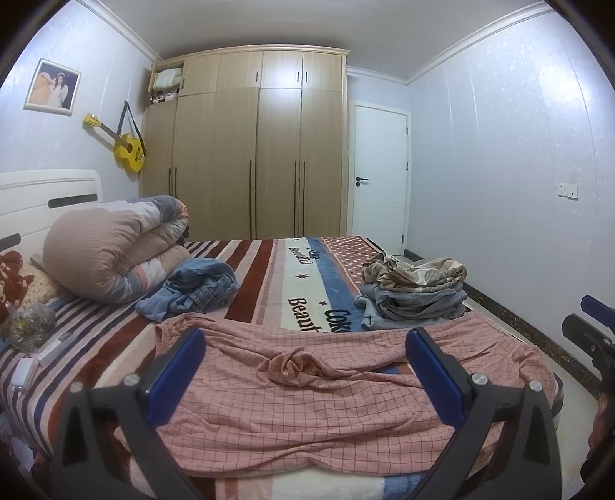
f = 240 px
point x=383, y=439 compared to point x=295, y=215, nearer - point x=383, y=439
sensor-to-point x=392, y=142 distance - 2.62 m
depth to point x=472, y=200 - 1.68 m
